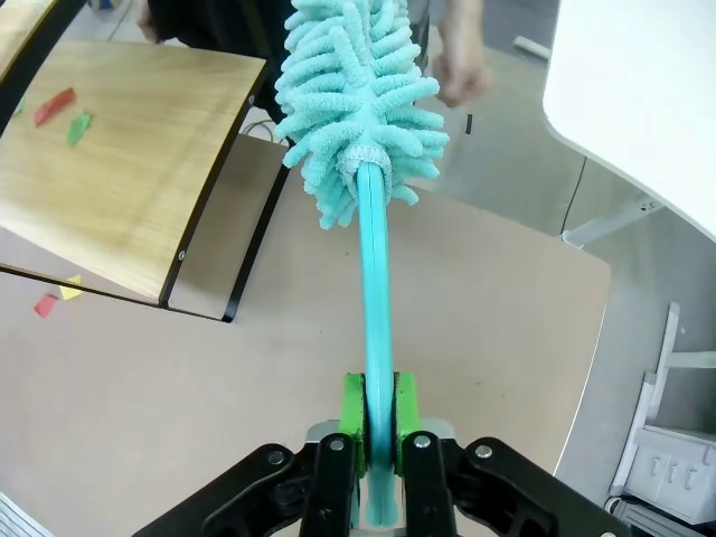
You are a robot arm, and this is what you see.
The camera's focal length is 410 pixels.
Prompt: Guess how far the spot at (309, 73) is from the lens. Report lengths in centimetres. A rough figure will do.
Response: 15 centimetres, roughly.

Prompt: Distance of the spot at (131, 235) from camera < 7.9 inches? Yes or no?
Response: no

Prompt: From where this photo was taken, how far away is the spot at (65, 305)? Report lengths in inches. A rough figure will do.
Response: The camera is 18 inches from the spot at (65, 305).

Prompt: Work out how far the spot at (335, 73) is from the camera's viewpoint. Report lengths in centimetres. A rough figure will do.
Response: The depth is 15 centimetres.

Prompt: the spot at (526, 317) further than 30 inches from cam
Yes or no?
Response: no

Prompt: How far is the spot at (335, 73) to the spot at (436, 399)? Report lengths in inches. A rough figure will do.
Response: About 14 inches.

